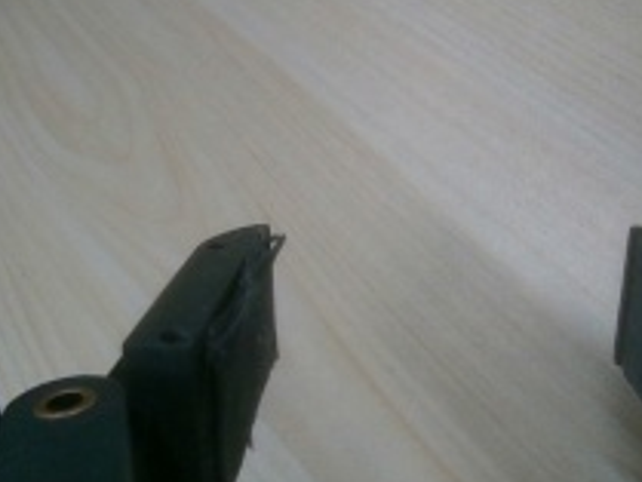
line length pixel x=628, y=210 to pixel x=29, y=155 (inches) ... 6.8
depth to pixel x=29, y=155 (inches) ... 8.4
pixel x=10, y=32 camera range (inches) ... 9.7
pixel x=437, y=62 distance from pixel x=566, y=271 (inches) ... 2.5
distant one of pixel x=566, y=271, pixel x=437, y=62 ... pixel x=437, y=62
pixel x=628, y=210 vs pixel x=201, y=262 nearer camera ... pixel x=201, y=262
